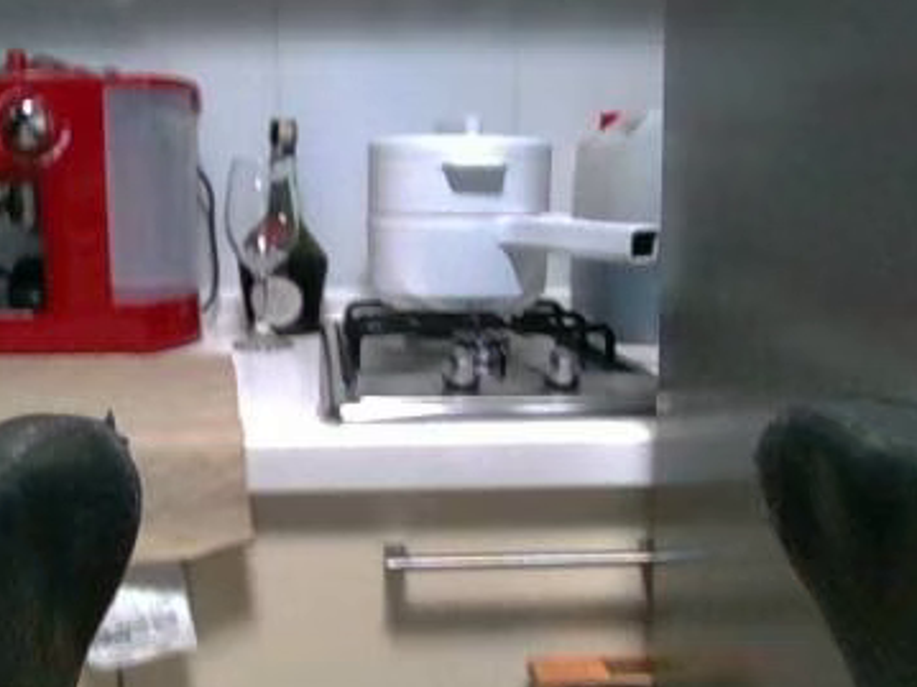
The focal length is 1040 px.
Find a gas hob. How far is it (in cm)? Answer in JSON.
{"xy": [430, 371], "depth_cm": 80.4}
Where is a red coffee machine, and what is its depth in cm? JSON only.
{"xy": [80, 154], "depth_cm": 92.0}
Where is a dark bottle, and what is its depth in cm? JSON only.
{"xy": [295, 294], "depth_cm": 104.5}
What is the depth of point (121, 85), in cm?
92.0
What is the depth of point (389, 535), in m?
0.68
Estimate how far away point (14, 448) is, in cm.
8.2
